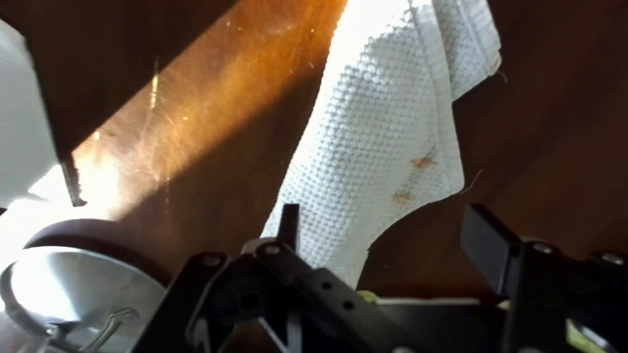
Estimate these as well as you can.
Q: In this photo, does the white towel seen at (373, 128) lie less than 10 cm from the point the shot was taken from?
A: no
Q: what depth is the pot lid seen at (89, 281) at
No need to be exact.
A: 33 cm
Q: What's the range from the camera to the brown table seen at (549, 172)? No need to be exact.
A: 25 cm
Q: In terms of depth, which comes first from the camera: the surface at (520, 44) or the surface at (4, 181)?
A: the surface at (520, 44)
